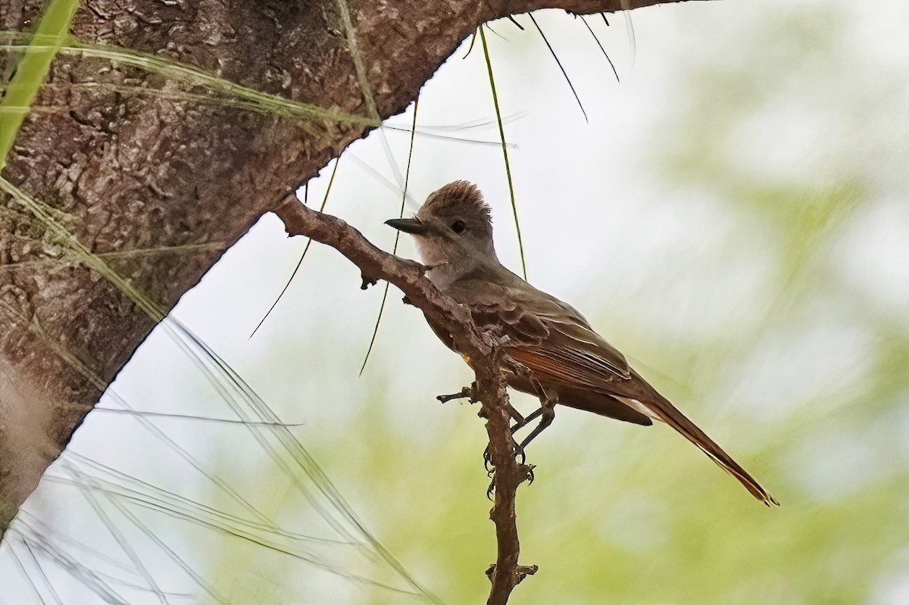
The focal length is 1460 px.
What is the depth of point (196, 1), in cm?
40.3
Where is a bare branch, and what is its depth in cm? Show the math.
Position in the image: (471, 349)
Edges: (296, 200), (532, 571)
Size in the image = √((532 - 296)² + (571 - 200)²) = 440 px
Physical size ≈ 14.2 cm
Depth = focal length · physical size / size in the image = 1460 · 14.2 / 440 = 47.1 cm
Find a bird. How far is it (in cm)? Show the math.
Position in the image: (538, 328)
Edges: (413, 216), (769, 505)
Size in the image = √((769 - 413)² + (505 - 216)²) = 459 px
Physical size ≈ 18.7 cm
Depth = focal length · physical size / size in the image = 1460 · 18.7 / 459 = 59.5 cm
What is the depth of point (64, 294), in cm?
38.4
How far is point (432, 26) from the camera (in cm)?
41.9
